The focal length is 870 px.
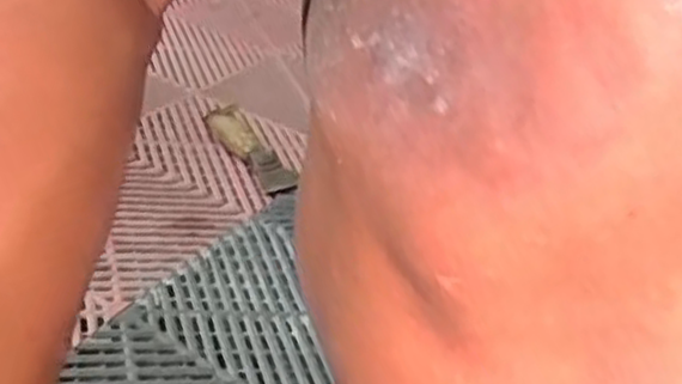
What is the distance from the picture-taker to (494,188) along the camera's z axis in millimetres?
139

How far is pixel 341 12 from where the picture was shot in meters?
0.147

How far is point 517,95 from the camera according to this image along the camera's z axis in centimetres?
13.2

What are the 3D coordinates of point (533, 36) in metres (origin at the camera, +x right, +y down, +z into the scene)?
(0.027, -0.022, 0.128)

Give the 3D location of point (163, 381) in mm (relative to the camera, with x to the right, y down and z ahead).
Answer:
(-128, 136, 626)

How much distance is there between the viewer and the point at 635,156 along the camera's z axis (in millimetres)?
131

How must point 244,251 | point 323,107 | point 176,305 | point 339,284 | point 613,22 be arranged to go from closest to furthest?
point 613,22 → point 323,107 → point 339,284 → point 176,305 → point 244,251

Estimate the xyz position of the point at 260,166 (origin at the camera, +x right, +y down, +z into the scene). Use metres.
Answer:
(-0.085, -0.026, 0.911)

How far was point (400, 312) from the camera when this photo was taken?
18.0cm

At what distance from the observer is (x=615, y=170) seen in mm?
132

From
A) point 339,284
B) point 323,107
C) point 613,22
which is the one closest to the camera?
point 613,22

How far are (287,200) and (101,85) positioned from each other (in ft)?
2.192

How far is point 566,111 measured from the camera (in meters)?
0.129

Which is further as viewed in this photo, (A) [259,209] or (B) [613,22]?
(A) [259,209]

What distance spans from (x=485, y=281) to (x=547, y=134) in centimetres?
3.2

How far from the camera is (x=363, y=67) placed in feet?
0.480

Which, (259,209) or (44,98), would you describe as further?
(259,209)

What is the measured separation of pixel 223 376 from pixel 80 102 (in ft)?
1.491

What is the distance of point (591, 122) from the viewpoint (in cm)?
12.9

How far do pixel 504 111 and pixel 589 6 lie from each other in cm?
1.9

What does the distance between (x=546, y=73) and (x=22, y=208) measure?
128 mm

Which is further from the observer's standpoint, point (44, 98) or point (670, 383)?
point (44, 98)

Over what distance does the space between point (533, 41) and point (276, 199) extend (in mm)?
766
